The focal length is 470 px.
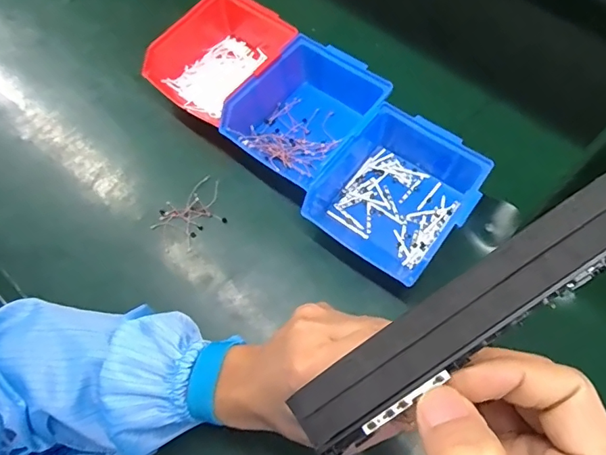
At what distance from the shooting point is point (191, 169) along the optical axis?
50.2 cm

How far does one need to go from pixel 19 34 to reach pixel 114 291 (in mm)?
381

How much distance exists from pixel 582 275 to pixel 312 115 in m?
0.395

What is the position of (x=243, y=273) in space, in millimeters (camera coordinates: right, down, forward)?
(-57, 44, 452)

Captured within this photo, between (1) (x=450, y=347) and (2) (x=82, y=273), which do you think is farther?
(2) (x=82, y=273)

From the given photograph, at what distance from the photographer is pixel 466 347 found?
0.561 feet

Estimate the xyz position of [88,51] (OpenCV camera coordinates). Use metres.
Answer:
(-0.266, -0.218, 0.584)

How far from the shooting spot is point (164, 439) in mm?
350

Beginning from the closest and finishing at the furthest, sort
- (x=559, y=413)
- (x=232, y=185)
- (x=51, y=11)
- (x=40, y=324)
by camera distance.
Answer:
(x=559, y=413), (x=40, y=324), (x=232, y=185), (x=51, y=11)

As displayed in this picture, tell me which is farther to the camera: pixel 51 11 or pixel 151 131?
pixel 51 11

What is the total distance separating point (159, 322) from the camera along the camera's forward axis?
0.342 metres

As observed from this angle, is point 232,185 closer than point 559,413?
No

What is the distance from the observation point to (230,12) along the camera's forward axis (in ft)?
1.819

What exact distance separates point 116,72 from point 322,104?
0.251 m

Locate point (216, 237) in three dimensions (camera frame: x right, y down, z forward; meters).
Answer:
(-0.087, 0.010, 0.471)

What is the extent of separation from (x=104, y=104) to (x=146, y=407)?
1.225 feet

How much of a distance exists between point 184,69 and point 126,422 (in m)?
0.387

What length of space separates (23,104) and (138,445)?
42.0cm

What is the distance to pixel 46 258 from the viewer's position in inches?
17.97

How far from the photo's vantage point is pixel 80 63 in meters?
0.575

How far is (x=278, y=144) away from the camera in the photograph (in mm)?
504

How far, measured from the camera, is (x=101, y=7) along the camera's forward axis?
2.023 ft

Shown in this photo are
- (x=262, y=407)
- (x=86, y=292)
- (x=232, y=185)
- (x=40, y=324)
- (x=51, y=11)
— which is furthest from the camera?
(x=51, y=11)
